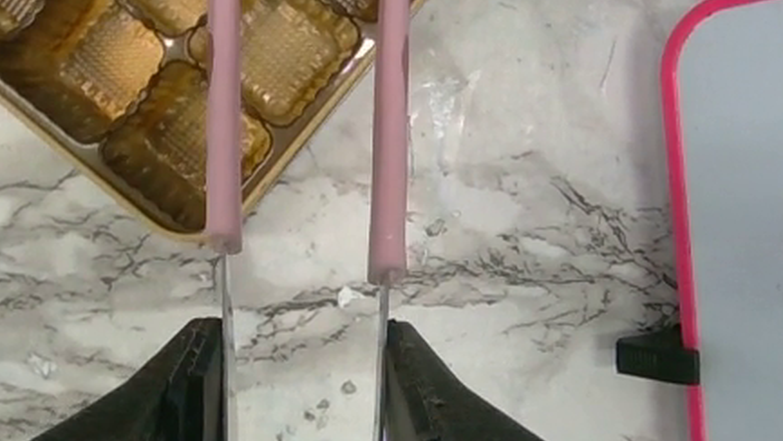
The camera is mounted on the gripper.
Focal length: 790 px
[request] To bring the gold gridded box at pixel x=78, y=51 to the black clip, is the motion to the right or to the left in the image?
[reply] Right
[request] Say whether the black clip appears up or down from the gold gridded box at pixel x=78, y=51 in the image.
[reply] Down
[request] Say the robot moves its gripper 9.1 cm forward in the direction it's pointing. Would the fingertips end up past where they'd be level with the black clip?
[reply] Yep
